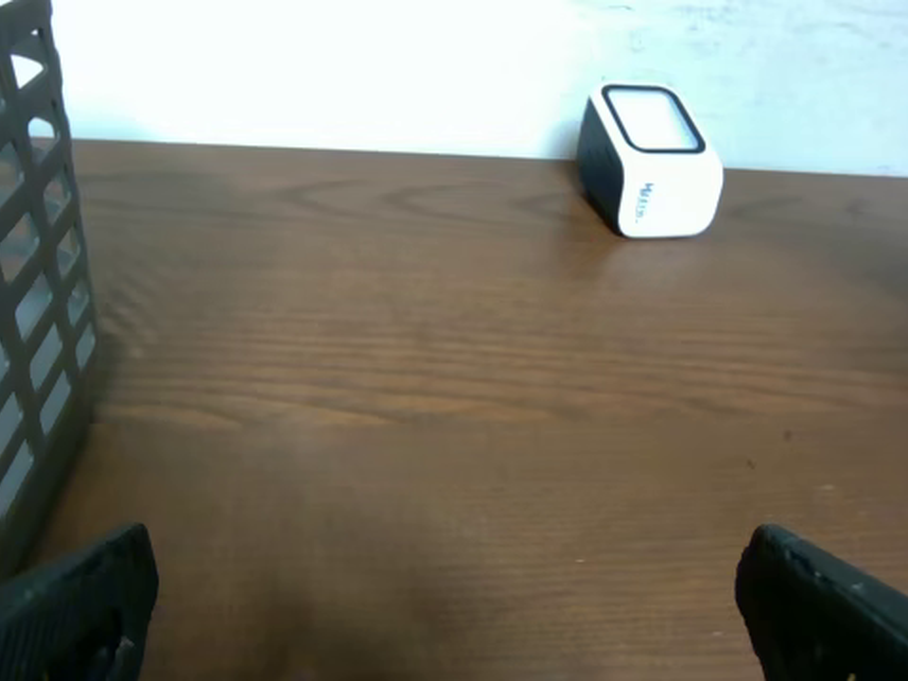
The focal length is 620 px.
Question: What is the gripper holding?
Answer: The gripper isn't holding anything.

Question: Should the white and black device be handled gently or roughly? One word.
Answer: Gently

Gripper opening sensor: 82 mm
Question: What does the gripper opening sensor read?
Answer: The gripper opening sensor reads 82 mm.

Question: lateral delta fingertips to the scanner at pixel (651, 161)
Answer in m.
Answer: right by 0.155

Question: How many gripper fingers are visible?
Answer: Two gripper fingers are visible.

